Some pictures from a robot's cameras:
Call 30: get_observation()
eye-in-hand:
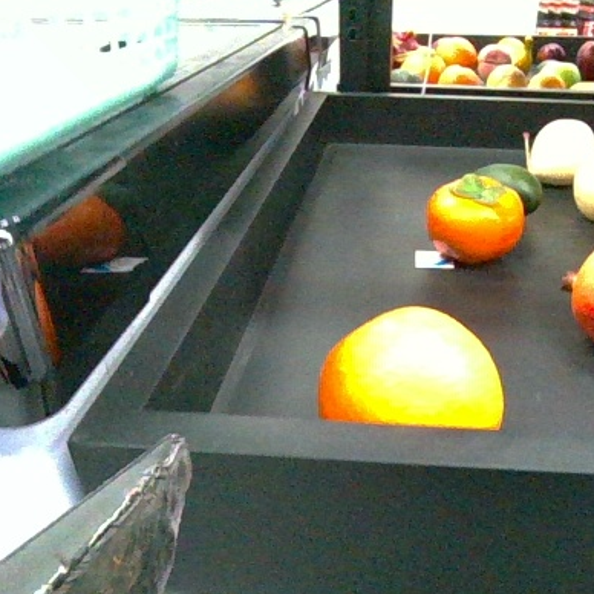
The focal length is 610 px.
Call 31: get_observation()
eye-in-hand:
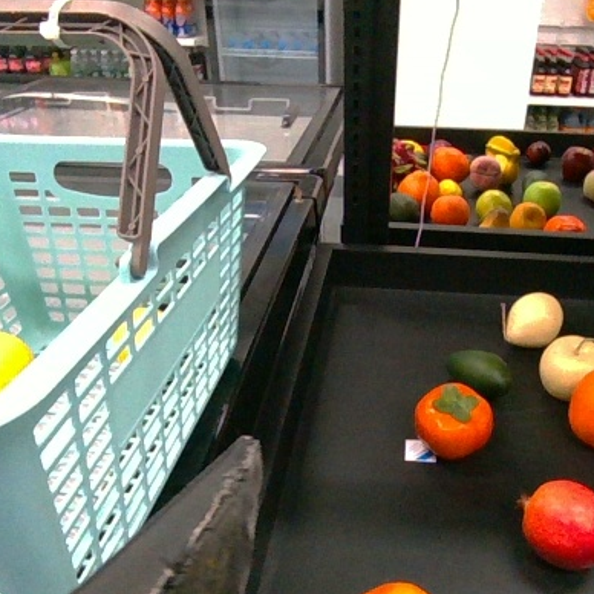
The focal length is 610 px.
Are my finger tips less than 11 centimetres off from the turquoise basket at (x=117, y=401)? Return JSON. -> {"answer": false}
